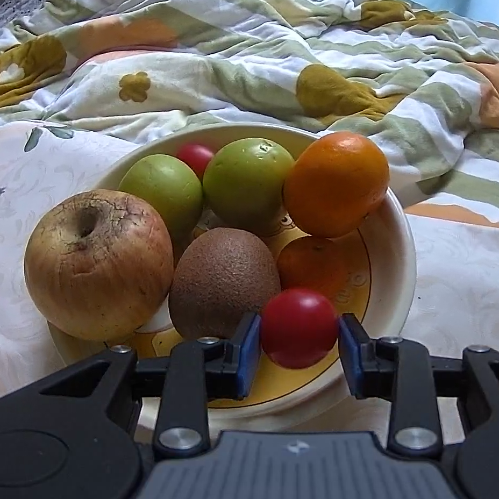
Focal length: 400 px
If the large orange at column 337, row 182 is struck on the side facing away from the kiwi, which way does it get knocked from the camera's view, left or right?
left
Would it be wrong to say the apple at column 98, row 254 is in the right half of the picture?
yes
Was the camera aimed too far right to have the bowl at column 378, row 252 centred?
no
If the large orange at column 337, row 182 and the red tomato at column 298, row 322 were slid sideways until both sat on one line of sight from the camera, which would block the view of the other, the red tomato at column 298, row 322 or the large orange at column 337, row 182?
the red tomato
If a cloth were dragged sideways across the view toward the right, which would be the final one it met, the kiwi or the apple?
the kiwi
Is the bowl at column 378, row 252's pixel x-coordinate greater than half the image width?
yes
